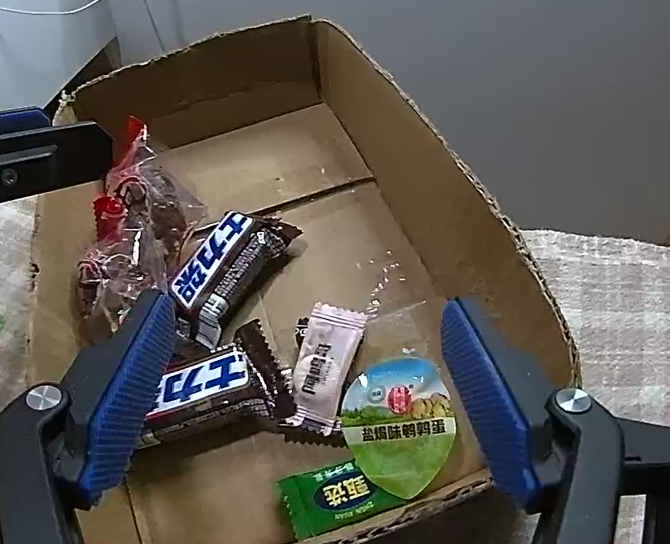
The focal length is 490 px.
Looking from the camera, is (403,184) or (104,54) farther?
(104,54)

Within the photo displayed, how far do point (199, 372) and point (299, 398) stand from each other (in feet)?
0.127

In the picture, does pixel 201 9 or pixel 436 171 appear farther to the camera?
pixel 201 9

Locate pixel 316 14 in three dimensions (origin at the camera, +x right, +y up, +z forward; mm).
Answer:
(-21, 327, 570)

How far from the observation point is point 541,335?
0.498ft

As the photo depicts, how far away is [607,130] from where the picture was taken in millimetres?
591

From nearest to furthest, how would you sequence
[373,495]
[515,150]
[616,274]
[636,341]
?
[373,495] < [636,341] < [616,274] < [515,150]

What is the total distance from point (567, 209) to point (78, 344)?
2.403ft

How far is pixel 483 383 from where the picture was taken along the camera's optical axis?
0.315 ft

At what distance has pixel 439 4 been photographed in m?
0.517

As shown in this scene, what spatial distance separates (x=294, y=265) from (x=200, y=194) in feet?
0.242

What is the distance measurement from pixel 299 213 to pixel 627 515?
0.215m

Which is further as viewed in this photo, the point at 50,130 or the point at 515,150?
the point at 515,150

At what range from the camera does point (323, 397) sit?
0.180 meters

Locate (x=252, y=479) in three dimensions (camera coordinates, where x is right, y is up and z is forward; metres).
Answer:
(-0.030, -0.082, 0.178)

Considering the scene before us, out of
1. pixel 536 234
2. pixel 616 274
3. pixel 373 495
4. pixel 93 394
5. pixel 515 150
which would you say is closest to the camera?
pixel 93 394

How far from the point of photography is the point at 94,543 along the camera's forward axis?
0.133m

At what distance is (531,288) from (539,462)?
3.56 inches

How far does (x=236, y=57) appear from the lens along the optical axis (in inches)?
10.57

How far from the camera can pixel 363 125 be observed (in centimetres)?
25.8

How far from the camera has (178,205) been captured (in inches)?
9.01

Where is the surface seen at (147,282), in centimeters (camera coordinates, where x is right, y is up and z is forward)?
(-7.8, -0.6, 19.8)

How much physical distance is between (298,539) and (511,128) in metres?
0.612
